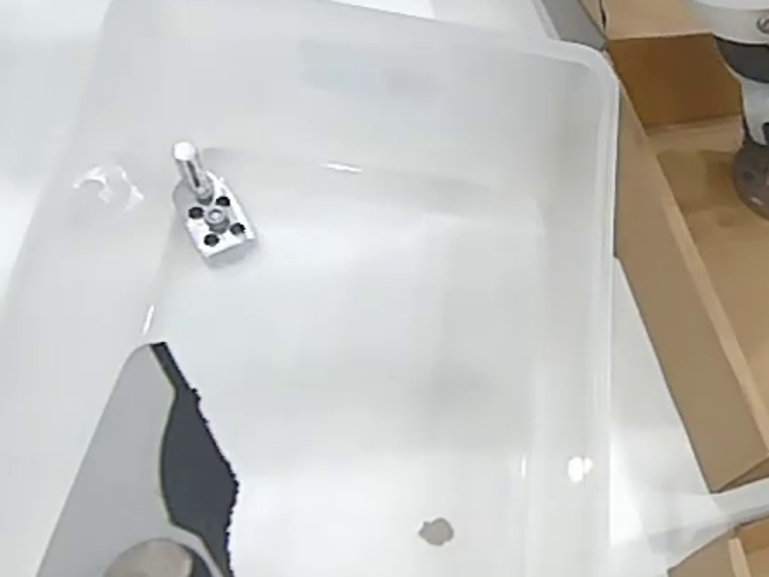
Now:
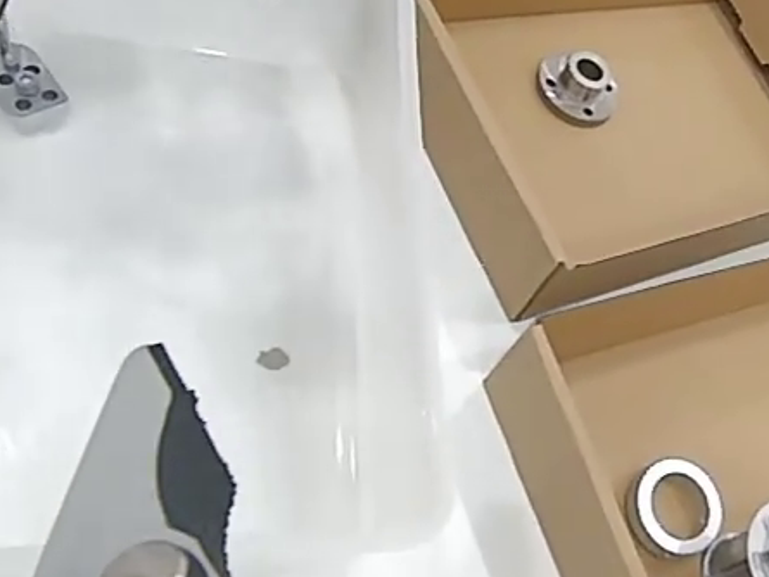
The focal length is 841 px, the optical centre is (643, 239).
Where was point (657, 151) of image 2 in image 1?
out of view
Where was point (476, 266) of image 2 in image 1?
[678, 433]
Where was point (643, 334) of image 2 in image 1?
out of view
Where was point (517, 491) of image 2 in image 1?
out of view
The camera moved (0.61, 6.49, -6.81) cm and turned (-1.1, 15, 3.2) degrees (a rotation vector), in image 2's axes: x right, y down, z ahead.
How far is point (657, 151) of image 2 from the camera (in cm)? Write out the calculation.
In image 1: out of view, so can't triangulate
Depth ≈ 56.5 cm
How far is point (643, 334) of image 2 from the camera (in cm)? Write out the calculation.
In image 1: out of view, so can't triangulate
Depth ≈ 48.0 cm
